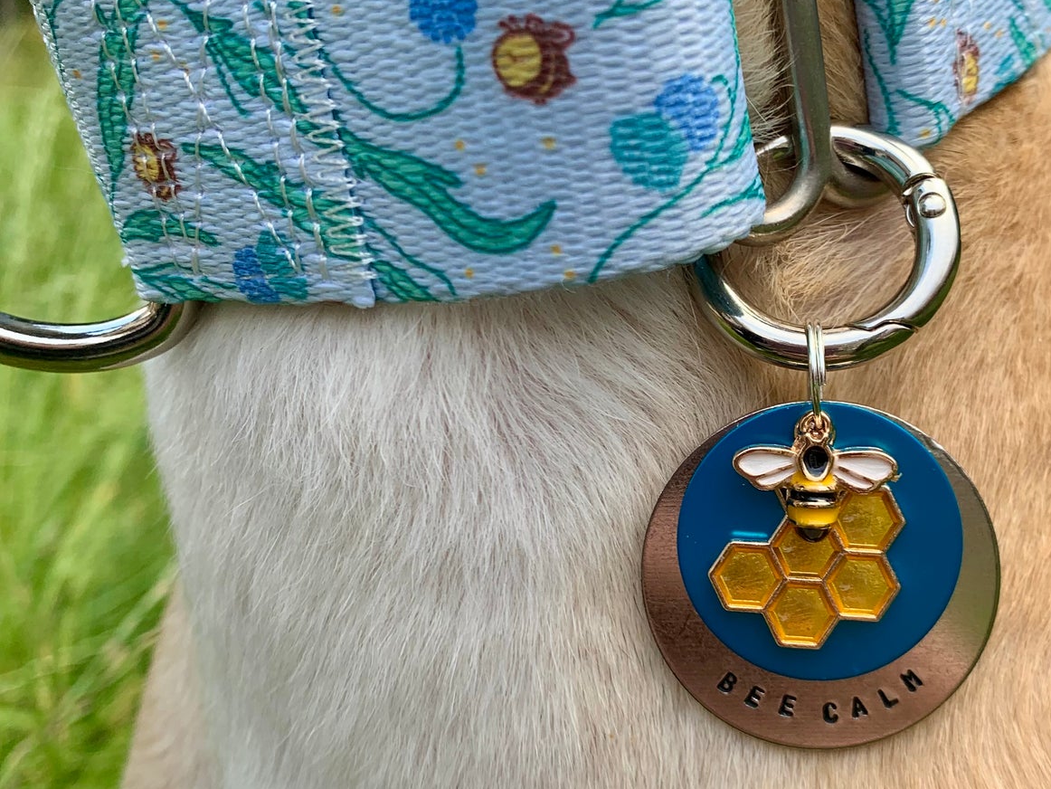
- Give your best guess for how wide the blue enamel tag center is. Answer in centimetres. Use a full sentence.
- Width-wise, the blue enamel tag center comes in at 2.5 centimetres.
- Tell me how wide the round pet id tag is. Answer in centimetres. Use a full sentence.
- The real width of the round pet id tag is roughly 3.2 centimetres.
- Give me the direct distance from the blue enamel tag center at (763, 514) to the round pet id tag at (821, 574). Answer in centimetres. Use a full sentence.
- distance from the blue enamel tag center at (763, 514) to the round pet id tag at (821, 574) is roughly 0.7 centimetres
